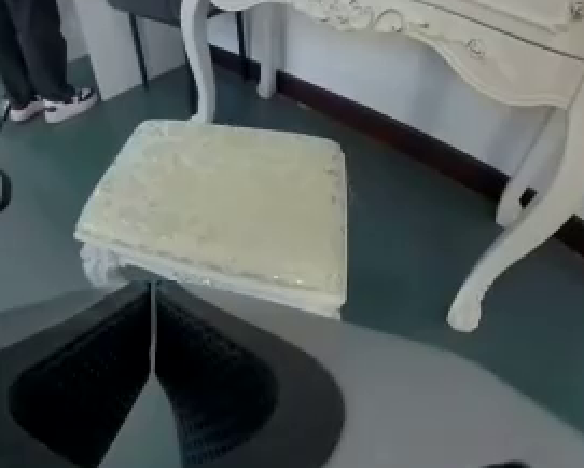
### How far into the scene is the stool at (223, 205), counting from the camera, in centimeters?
Maybe 43.2 centimeters.

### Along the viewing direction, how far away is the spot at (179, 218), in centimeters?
The depth is 41.4 centimeters.

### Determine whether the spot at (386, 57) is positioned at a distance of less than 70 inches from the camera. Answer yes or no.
yes

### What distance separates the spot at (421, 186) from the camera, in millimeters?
1103 millimeters.

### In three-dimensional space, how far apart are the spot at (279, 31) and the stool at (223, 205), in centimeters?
Just about 97.9 centimeters.

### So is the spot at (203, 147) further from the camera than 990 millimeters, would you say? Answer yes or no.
no

